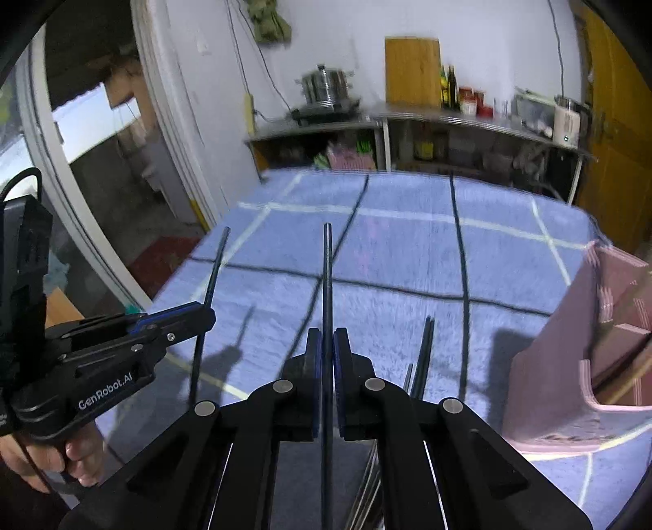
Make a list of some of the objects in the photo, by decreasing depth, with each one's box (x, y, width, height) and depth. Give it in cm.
red floor mat: [127, 236, 73, 62]; 163.8 cm
stainless steel pot: [295, 64, 58, 41]; 98.4 cm
dark glass bottle: [448, 65, 12, 45]; 96.2 cm
red-lidded jar: [459, 87, 18, 29]; 92.6 cm

